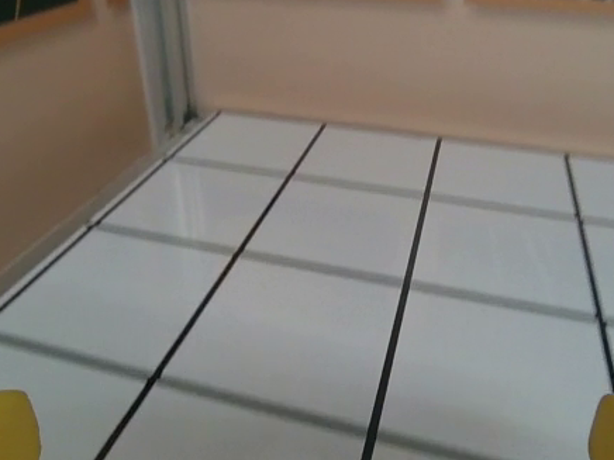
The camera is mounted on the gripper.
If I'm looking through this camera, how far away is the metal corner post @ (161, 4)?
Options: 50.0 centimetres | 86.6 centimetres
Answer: 50.0 centimetres
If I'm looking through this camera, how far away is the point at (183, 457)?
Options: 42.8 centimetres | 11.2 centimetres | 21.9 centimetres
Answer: 21.9 centimetres
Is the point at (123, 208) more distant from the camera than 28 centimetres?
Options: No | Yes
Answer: Yes
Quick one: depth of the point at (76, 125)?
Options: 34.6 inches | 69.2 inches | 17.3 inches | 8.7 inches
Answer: 17.3 inches
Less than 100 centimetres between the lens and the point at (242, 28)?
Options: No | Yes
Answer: Yes
